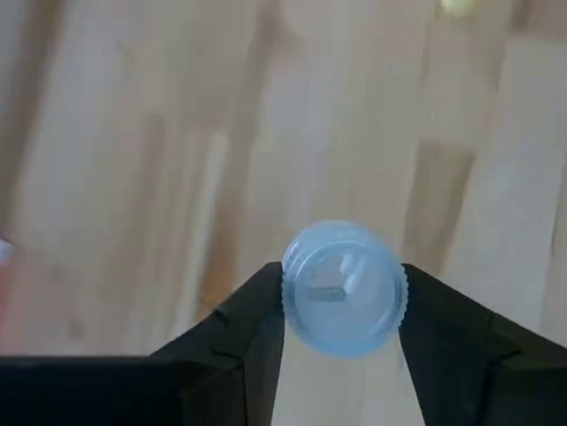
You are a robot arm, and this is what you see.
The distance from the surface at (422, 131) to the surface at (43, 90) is 19 centimetres.
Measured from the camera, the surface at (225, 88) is 19 centimetres away.
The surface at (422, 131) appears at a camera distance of 19 centimetres.
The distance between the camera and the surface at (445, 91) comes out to 20 centimetres.
